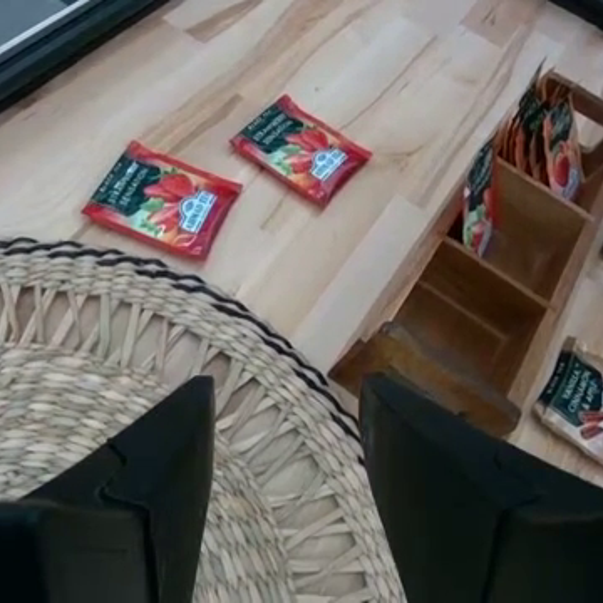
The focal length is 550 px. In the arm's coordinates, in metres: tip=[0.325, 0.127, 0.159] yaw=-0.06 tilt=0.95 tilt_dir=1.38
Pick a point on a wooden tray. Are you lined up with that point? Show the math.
Wooden tray: pixel (478, 312)
Where the gripper would land, going straight down: (199, 543)
Error right in the image ≈ 0.151 m
Error up in the image ≈ 0.123 m
Image right, in the arm's axes = (cos(yaw), sin(yaw)) = (cos(-0.06), sin(-0.06)) = (0.998, -0.060)
Image up, in the arm's axes = (-sin(yaw), cos(yaw)) = (0.060, 0.998)
Move = error right · image right + error up · image up = 0.151 · (0.998, -0.060) + 0.123 · (0.060, 0.998) = (0.158, 0.114) m
New position = tip + move = (0.325, 0.127) + (0.158, 0.114) = (0.483, 0.241) m
Length of the move = √(0.158² + 0.114²) = 0.195 m
Lined up (within 0.02 m)? 0.195 ≥ 0.02, so no
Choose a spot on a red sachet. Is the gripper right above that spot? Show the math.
Red sachet: pixel (161, 201)
Where the gripper would land, going straight down: (199, 543)
Error right in the image ≈ -0.032 m
Error up in the image ≈ 0.180 m
Image right, in the arm's axes = (cos(yaw), sin(yaw)) = (cos(-0.06), sin(-0.06)) = (0.998, -0.060)
Image up, in the arm's axes = (-sin(yaw), cos(yaw)) = (0.060, 0.998)
Move = error right · image right + error up · image up = -0.032 · (0.998, -0.060) + 0.180 · (0.060, 0.998) = (-0.021, 0.182) m
New position = tip + move = (0.325, 0.127) + (-0.021, 0.182) = (0.304, 0.309) m
Length of the move = √((-0.021)² + 0.182²) = 0.183 m
Lined up (within 0.02 m)? 0.183 ≥ 0.02, so no
